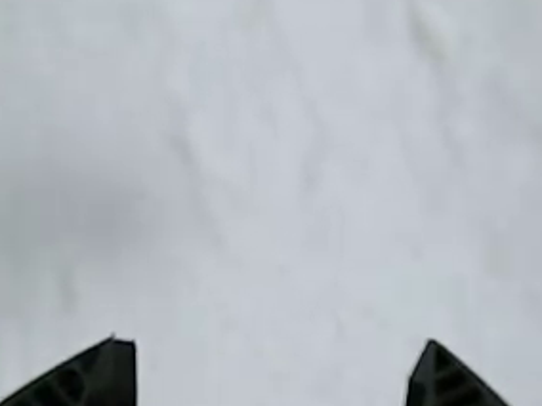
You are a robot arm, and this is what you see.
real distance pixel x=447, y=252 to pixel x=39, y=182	9.1 cm
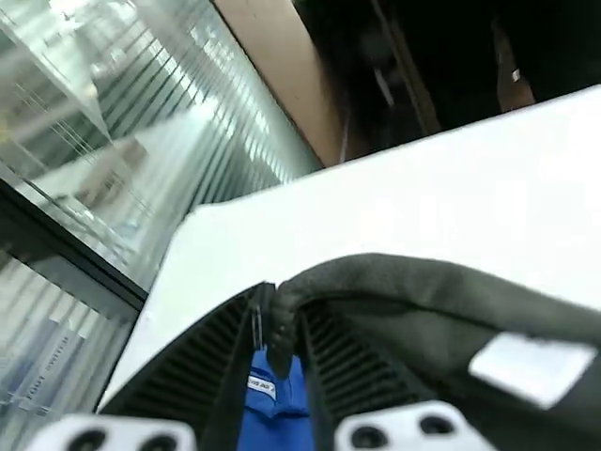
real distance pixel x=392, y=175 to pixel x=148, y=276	60.4 cm
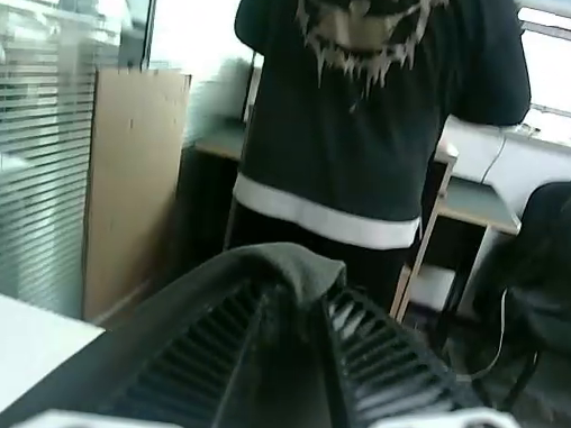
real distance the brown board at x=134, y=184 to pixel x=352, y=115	101.0 cm
